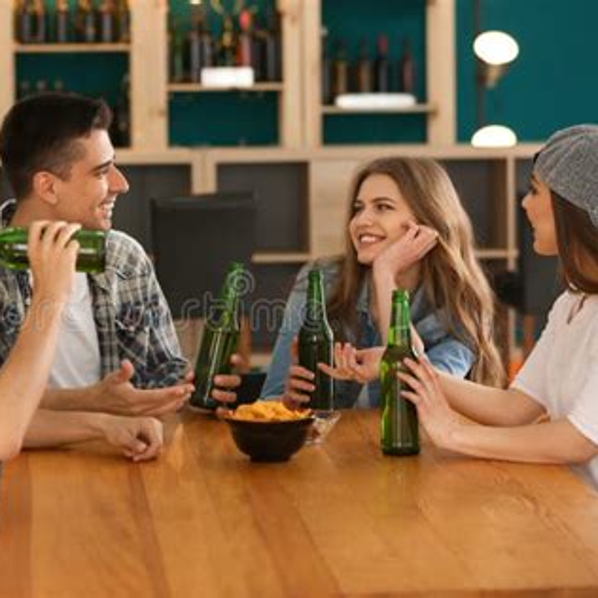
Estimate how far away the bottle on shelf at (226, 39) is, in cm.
824.2
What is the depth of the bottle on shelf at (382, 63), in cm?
840.6
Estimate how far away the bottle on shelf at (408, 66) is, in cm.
846.1
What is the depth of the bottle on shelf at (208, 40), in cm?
812.5
